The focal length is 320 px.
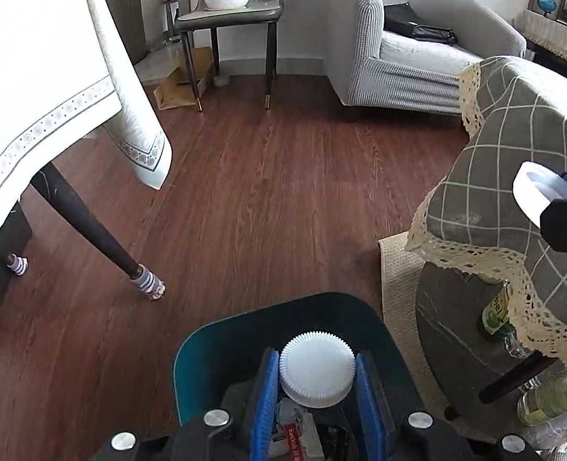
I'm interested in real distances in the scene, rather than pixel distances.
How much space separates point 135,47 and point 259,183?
2.142m

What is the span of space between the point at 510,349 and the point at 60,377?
0.912 m

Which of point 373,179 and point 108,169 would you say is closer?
point 373,179

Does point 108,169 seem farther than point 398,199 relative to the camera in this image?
Yes

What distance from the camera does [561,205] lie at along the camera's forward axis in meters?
0.074

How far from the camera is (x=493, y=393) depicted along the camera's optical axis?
0.336 meters

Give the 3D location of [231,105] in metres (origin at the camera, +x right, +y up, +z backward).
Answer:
(-0.237, 0.553, -1.316)

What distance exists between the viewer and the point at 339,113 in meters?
1.237

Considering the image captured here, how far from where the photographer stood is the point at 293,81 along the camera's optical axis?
4.928 feet

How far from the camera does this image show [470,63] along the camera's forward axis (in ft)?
2.968

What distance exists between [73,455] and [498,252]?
2.575 feet

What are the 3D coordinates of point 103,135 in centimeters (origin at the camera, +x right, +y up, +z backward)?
(-83.3, 46.4, -125.2)

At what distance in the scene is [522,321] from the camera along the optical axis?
0.189m

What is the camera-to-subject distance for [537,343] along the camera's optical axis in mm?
177

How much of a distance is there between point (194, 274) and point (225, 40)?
1.337 meters

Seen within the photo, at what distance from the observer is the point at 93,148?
1178 millimetres

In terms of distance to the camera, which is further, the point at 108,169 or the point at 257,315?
the point at 108,169
